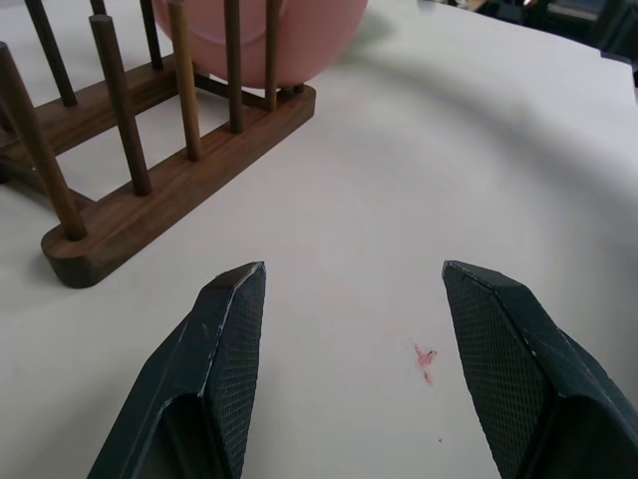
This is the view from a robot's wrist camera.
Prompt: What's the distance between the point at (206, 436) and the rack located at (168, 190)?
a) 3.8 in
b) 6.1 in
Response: b) 6.1 in

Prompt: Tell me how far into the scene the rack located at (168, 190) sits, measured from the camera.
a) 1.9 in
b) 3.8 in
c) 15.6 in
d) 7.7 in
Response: d) 7.7 in

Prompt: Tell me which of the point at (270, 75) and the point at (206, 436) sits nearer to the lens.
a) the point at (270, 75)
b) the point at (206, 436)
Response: b) the point at (206, 436)

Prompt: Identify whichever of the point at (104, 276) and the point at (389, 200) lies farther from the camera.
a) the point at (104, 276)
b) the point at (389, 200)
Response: b) the point at (389, 200)

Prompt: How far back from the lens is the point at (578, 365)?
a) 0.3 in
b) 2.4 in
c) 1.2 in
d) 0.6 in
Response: b) 2.4 in

